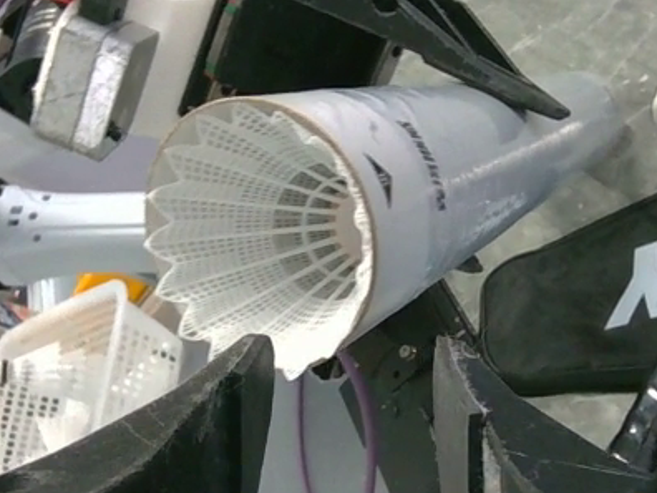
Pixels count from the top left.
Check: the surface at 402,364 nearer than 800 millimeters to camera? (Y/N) Y
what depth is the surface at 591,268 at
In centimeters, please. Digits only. 46.7
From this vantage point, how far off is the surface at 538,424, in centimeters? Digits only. 9.1
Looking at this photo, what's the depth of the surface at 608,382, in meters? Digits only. 0.432
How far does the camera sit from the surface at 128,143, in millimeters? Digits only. 795
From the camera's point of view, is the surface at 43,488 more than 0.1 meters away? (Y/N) N
